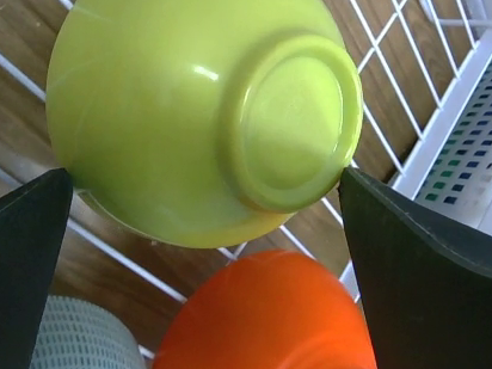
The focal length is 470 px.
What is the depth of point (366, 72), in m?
0.318
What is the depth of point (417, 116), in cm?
36.5
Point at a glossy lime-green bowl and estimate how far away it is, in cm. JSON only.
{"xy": [203, 91], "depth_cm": 11.5}
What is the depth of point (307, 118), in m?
0.128
